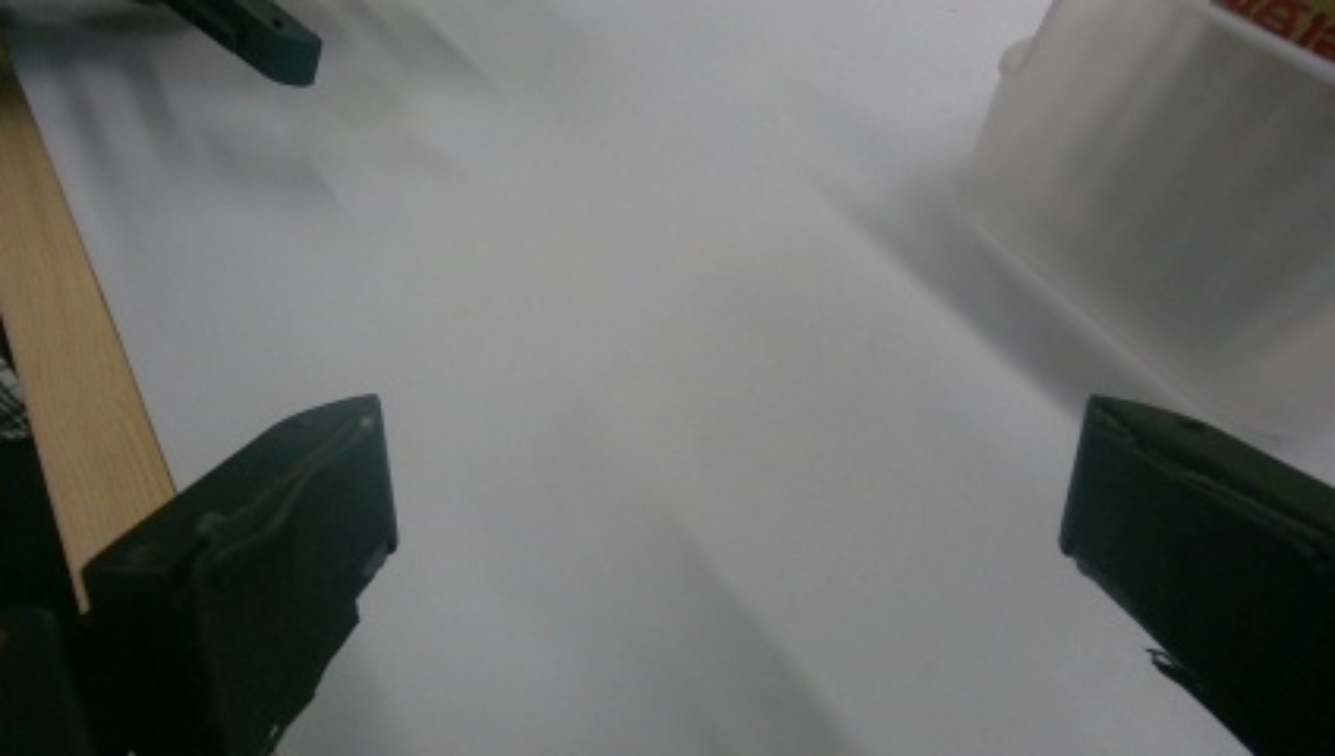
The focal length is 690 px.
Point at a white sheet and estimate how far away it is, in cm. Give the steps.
Pixel: (631, 316)
Endpoints: (140, 378), (1128, 378)
Apparent size = 1128 − 140 = 988 px
Real size ≈ 29.3 cm
Distance = focal length × real size / apparent size = 690 × 29.3 / 988 = 20.5 cm
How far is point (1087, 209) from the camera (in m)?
0.201
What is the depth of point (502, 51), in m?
0.293
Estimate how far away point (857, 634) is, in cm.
16.3
